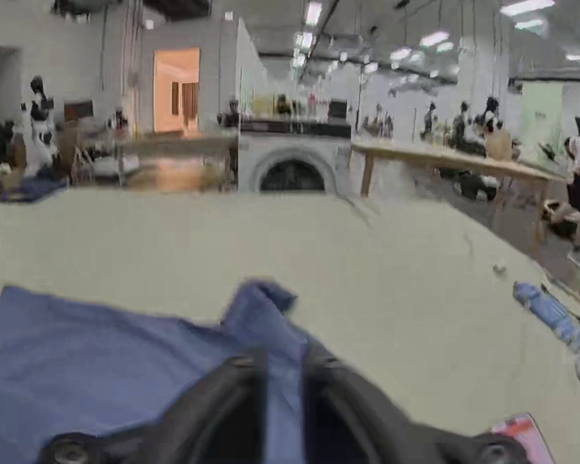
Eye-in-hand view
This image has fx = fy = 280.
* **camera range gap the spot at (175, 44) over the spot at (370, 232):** 427 centimeters
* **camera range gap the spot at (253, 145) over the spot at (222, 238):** 71 centimeters
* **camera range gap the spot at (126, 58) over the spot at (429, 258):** 396 centimeters
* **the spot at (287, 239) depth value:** 66 centimeters
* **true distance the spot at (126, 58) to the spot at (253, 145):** 567 centimeters
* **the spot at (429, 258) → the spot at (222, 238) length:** 49 centimeters
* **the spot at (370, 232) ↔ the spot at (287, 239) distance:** 23 centimeters
